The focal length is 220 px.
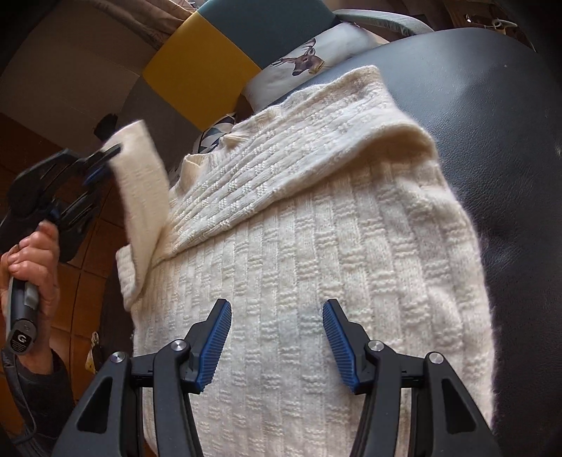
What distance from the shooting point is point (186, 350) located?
0.238 feet

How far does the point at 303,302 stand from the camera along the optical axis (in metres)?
0.14

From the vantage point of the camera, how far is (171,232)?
0.30 metres

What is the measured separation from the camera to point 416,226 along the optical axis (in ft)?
0.36

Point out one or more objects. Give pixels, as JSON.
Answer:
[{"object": "black leather seat", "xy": [509, 140]}]

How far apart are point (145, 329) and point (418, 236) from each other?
1.168 feet

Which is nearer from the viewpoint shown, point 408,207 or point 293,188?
point 408,207

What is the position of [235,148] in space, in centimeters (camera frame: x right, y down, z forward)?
(-5.9, -13.7, 29.1)

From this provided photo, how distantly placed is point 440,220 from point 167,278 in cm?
30.9

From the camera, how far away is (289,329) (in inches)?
5.49

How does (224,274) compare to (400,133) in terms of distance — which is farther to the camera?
(224,274)

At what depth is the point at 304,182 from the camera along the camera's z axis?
172 millimetres

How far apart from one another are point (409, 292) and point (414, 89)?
21.2 cm

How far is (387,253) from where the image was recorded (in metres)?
0.12

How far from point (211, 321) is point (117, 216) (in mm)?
1546

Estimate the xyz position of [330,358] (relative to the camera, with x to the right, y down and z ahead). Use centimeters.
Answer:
(3.3, 7.0, 11.6)

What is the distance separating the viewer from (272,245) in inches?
7.05
